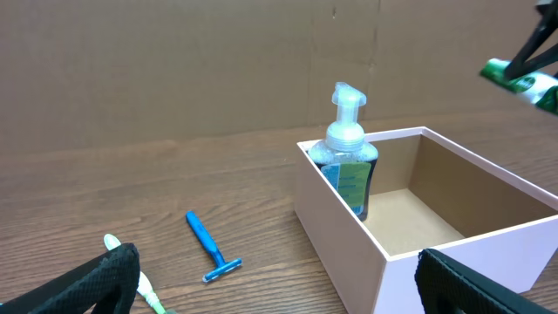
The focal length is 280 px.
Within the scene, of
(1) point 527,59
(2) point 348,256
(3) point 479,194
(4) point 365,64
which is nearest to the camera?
(2) point 348,256

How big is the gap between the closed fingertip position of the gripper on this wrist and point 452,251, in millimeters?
167

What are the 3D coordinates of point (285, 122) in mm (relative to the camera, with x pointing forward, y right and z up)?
(639, 12, 80)

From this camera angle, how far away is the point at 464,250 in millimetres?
205

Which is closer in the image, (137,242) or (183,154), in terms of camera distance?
(137,242)

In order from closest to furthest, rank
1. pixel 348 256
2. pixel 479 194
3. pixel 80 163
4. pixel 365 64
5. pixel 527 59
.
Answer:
pixel 348 256 → pixel 527 59 → pixel 479 194 → pixel 80 163 → pixel 365 64

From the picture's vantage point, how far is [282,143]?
577 millimetres

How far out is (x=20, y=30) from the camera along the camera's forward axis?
452 mm

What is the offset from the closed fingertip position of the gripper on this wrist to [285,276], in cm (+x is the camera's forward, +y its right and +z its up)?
(20.0, 0.7, -9.0)

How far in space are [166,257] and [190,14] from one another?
408 mm

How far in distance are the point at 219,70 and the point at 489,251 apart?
1.645 ft

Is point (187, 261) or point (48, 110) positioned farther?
point (48, 110)

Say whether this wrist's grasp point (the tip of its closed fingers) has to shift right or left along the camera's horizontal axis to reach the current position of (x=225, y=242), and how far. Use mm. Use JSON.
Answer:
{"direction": "left", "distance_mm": 64}

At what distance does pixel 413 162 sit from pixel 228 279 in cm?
29.9

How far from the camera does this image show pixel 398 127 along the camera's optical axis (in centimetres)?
64.9

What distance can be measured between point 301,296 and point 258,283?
4.5cm

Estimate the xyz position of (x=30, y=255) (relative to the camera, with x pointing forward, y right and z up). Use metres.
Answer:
(0.320, -0.285, -0.111)

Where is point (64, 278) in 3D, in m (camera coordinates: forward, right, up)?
(0.068, -0.053, -0.029)

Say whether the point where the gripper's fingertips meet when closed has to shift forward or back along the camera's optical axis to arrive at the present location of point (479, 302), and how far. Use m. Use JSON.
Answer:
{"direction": "back", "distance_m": 0.029}

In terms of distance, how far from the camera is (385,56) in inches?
24.43

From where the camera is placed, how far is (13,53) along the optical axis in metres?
0.46

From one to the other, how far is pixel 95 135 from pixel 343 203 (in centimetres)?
53.0

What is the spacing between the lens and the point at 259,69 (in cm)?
57.1

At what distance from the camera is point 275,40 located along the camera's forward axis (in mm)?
551

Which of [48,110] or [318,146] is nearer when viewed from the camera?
[318,146]

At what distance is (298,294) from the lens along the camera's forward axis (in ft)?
0.91

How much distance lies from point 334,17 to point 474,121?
0.43m
